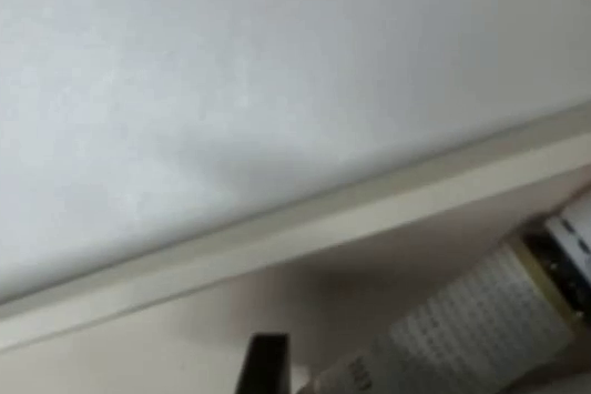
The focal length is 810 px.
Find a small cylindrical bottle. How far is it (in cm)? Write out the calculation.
Position in the image: (496, 323)
Opposite edges: (456, 279), (523, 375)
Apparent size = √((523 - 456)² + (375 - 279)²) = 117 px
Physical size ≈ 2.4 cm
Depth = focal length × physical size / apparent size = 810 × 2.4 / 117 = 16.6 cm
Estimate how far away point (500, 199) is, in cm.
17.1
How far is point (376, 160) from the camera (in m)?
0.172
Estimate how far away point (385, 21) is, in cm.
16.2
